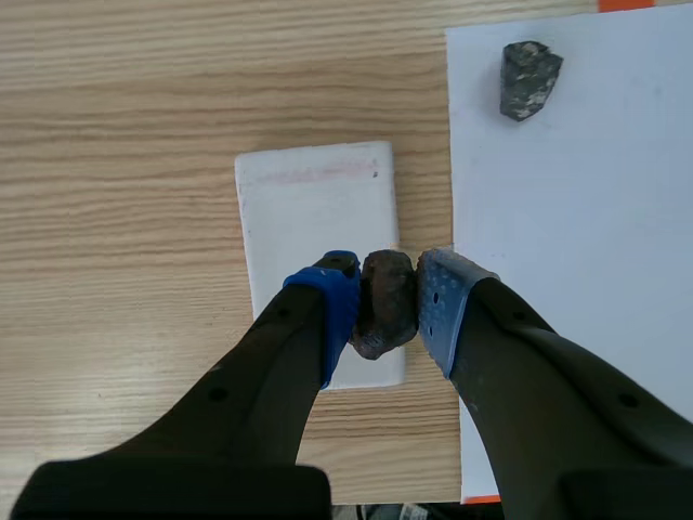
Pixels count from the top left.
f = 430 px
Measure the width of the dark mineral near (531, 67) from the image.

1.9 cm

Please report the distance between the lens and the dark mineral near (531, 67).

14.6 cm

